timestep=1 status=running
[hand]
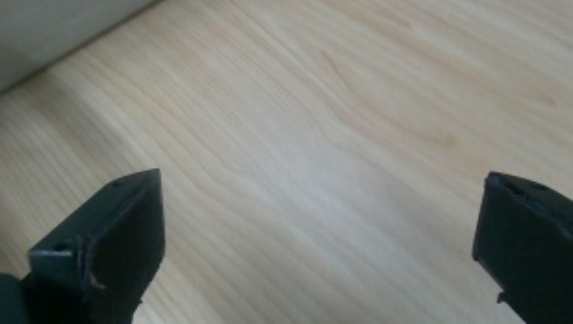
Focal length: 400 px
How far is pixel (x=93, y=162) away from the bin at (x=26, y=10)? 95 millimeters
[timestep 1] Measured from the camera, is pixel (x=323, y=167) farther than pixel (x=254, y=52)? No
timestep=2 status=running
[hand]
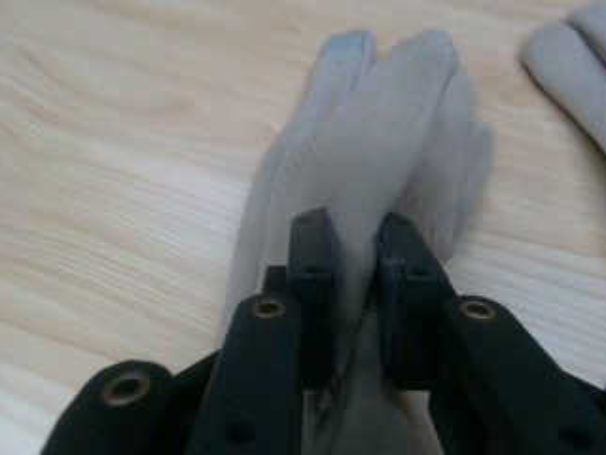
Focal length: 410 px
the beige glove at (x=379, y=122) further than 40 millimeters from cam Yes
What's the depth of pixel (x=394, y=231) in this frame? 93 millimeters
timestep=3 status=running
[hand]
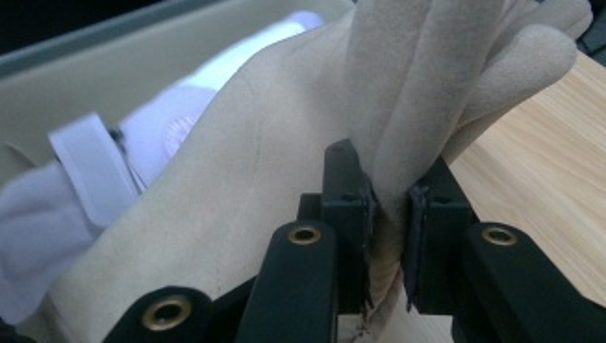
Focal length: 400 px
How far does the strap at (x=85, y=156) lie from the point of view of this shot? 217 millimeters
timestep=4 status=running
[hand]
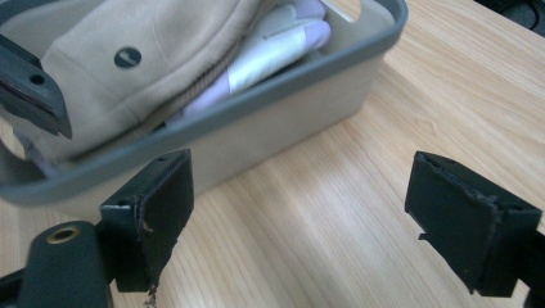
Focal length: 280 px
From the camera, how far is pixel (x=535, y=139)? 229 millimeters
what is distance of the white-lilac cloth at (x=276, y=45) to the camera 196 millimeters
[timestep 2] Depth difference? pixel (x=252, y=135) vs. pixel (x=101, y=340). 36 millimeters
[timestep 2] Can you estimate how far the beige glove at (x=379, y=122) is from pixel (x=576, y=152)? 104 millimeters
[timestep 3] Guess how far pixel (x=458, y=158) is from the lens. 299 millimeters
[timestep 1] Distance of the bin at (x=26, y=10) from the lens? 227 millimeters
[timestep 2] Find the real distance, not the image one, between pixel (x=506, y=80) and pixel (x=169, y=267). 160 millimeters
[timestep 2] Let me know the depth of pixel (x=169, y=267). 144 millimeters
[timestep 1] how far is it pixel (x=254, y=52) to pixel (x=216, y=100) 46 millimeters
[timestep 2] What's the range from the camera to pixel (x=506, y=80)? 177 millimeters
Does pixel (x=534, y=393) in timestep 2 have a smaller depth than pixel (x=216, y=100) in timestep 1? Yes
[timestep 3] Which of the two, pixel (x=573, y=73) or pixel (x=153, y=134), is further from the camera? Pixel (x=573, y=73)
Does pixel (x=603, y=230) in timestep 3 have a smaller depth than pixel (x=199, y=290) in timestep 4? No
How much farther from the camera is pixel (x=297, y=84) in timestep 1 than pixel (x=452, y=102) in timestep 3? 173 millimeters
